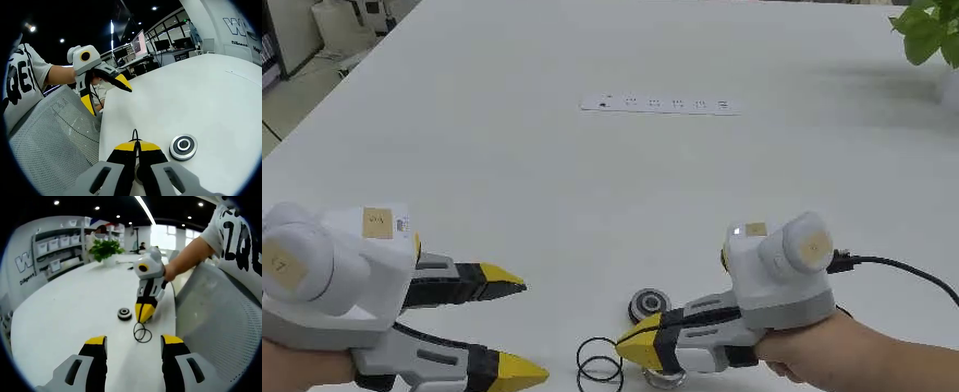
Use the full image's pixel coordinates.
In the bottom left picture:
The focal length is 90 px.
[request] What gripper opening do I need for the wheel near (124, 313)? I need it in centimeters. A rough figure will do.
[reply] 4
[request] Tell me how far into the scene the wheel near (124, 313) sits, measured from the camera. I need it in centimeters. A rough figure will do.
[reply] 25
